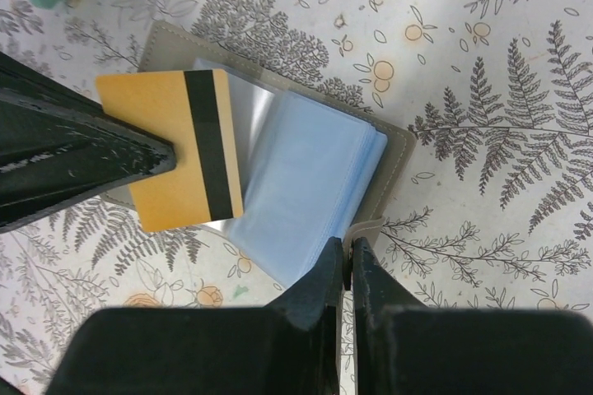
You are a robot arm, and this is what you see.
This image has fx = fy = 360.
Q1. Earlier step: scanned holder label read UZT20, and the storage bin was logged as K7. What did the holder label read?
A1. UZT20

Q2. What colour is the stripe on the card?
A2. The stripe on the card is black.

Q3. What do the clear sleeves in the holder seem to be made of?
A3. Thin, translucent plastic

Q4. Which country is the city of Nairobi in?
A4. Nairobi is in Kenya.

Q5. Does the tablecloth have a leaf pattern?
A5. Yes, the tablecloth is printed with leaves.

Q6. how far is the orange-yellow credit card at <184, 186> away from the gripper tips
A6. 9.6 centimeters

